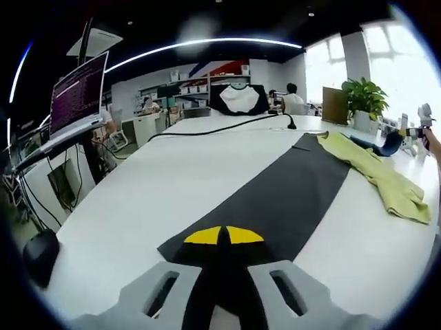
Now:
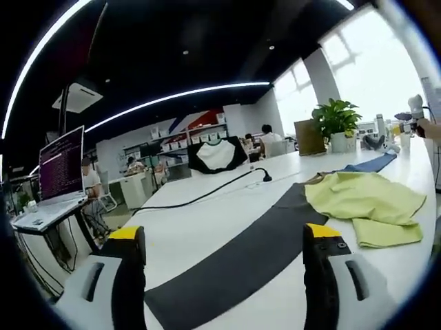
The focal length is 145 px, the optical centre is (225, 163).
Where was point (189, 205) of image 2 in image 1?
[210, 134]
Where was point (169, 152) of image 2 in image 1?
[187, 96]
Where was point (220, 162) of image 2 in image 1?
[242, 106]
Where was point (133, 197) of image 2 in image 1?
[144, 136]
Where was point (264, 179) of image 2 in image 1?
[289, 126]
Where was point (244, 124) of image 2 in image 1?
[269, 81]
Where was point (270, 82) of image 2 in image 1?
[302, 47]
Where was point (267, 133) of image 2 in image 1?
[291, 94]
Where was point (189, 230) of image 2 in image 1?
[212, 152]
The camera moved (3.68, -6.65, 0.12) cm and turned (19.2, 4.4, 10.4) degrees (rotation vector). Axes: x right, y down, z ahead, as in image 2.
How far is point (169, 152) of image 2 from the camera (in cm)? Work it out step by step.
In image 1: (187, 96)
Lens distortion: too large to triangulate
Depth ≈ 493.6 cm
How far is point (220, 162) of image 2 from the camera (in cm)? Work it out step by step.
In image 1: (242, 106)
Lens distortion: small
Corrected for the turn = (242, 106) rotated by (-19.2, -4.4, -10.4) degrees = (224, 156)
Shift in y = 156 − 162 = -6 px, too small to triangulate
Depth ≈ 114.4 cm
